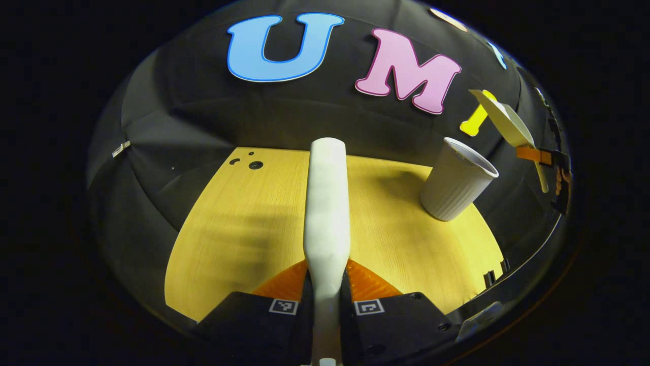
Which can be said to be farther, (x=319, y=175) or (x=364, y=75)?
(x=364, y=75)

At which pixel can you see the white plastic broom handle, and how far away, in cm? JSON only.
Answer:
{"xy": [326, 203], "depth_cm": 11.6}

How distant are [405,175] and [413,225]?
11.26 inches

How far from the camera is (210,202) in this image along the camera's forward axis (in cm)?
39.3

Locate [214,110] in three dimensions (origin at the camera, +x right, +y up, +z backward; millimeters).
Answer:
(-391, 305, -417)

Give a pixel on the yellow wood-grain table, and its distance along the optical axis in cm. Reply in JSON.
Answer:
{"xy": [244, 229], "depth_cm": 34.8}

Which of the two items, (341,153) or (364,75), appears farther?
(364,75)

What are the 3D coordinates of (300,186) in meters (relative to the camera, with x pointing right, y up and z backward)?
(-0.074, -0.001, -0.496)

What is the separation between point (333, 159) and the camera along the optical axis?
13.6 cm

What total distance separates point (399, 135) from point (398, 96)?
190 mm

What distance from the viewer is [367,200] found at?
19.02 inches

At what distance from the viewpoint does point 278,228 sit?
0.367 metres

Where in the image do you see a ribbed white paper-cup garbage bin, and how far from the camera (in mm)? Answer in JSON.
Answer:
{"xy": [457, 180], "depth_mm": 354}

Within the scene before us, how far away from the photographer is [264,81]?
36.5 cm

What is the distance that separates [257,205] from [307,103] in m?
0.393

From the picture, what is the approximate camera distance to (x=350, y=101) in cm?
46.7

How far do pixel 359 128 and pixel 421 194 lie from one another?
356 mm

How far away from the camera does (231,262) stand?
0.275 metres

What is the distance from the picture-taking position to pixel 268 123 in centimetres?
52.7

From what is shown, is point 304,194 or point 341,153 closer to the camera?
point 341,153
